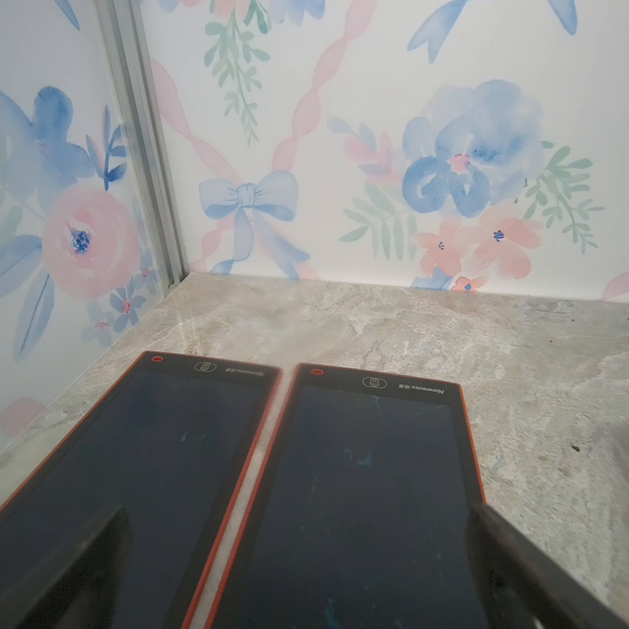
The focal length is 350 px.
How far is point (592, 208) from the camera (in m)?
0.411
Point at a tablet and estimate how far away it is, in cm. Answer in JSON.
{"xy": [349, 553], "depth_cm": 19.5}
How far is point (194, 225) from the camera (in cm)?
52.7
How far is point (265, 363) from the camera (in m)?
0.341
